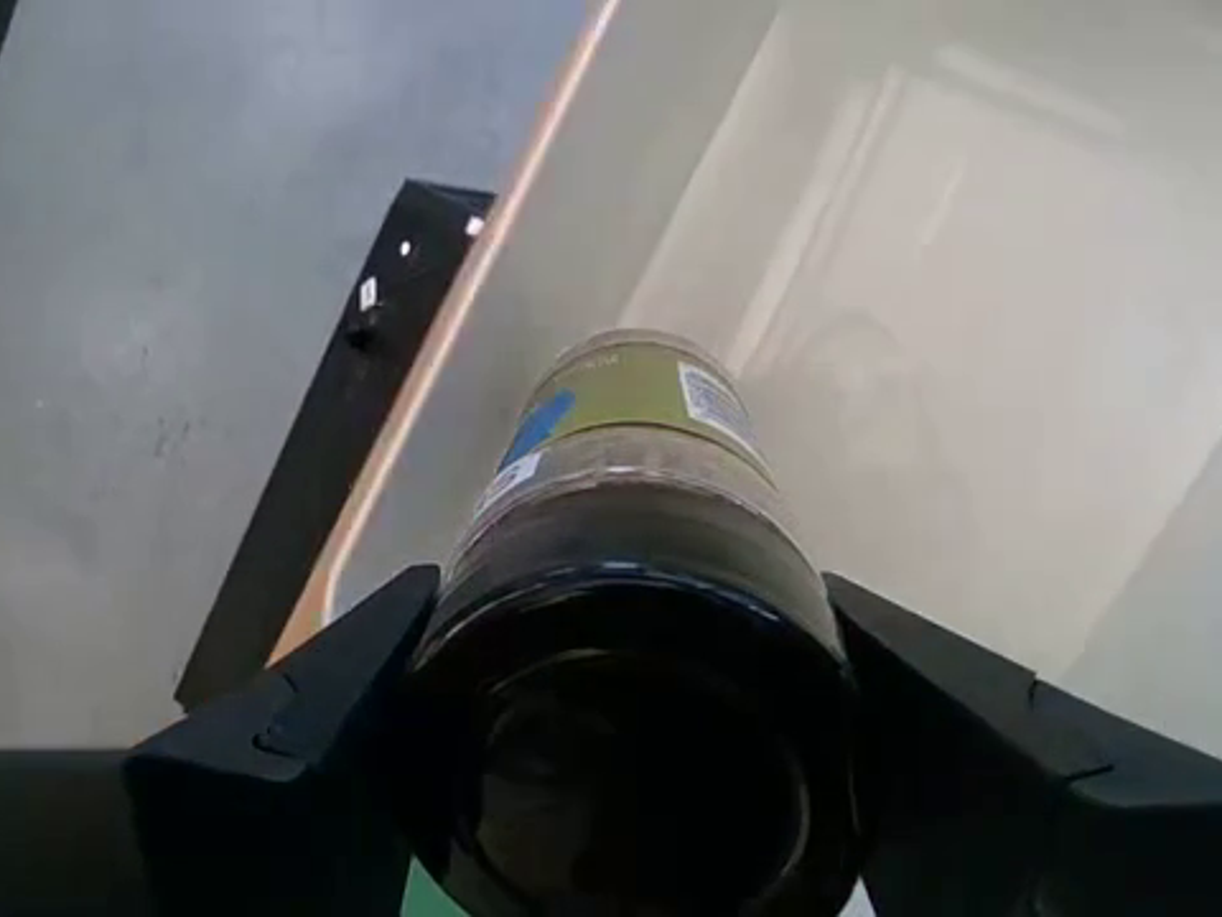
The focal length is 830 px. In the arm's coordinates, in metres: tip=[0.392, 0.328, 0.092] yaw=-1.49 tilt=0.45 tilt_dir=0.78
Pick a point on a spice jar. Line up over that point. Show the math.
Spice jar: at (635, 546)
Going straight down, the gripper lands at: (598, 611)
Gap right in the image ≈ 0.011 m
Gap up in the image ≈ 0.013 m
Image right, in the arm's axes = (cos(yaw), sin(yaw)) = (cos(-1.49), sin(-1.49)) = (0.081, -0.997)
Image up, in the arm's axes = (-sin(yaw), cos(yaw)) = (0.997, 0.081)
Move = gap right × image right + gap up × image up = 0.011 × (0.081, -0.997) + 0.013 × (0.997, 0.081) = (0.014, -0.010) m
Goal = tip + move = (0.392, 0.328) + (0.014, -0.010) = (0.406, 0.318) m
Distance to move = √(0.014² + (-0.010)²) = 0.017 m
Lined up before the move (within 0.02 m)? 0.017 < 0.02, so yes
